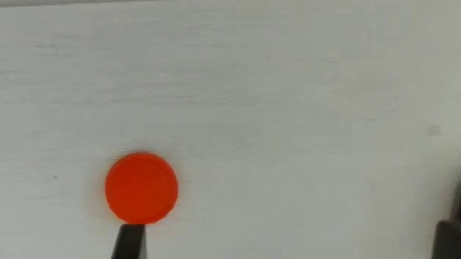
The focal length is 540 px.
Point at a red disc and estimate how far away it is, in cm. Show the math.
Position in the image: (141, 184)
Opposite edges: (105, 188), (177, 188)
Size in pixels = 177 - 105 = 72 px
True size ~ 3.2 cm
Depth = focal length * true size / size in pixels = 540 * 3.2 / 72 = 24.0 cm
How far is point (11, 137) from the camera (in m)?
0.23
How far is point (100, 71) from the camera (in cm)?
22.6
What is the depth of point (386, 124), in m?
0.25
